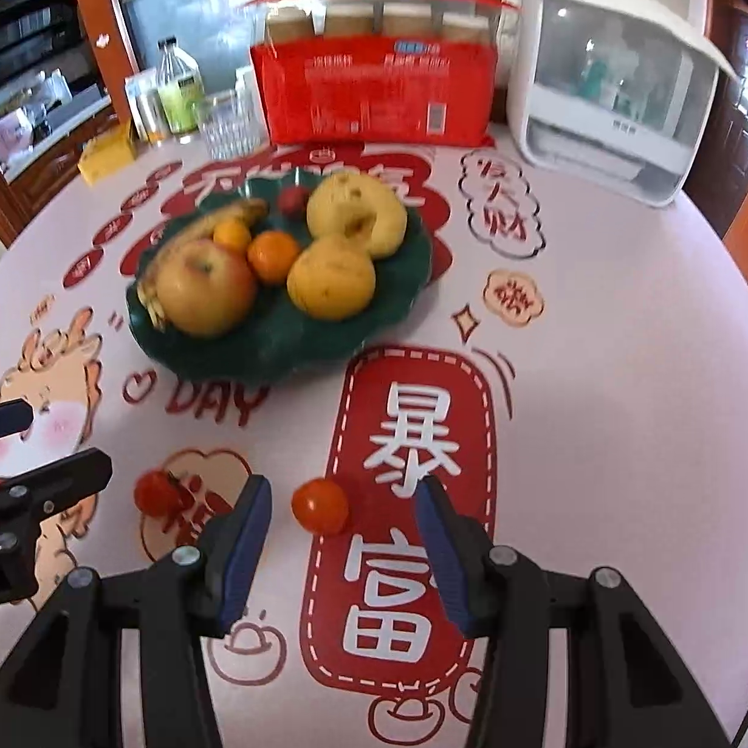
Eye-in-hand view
Give the depth of the dark green plate relative to the camera. A rough figure will do.
24 cm.
Can you measure the apple seen at [208, 288] to the orange-red round fruit seen at [319, 505]? A rough figure will do.
14 cm.
would the orange-red round fruit seen at [319, 505] be more than 6 cm across
Write 1 for yes and 0 for no.
0
Which is closer: the apple seen at [208, 288], the orange-red round fruit seen at [319, 505]?
The orange-red round fruit.
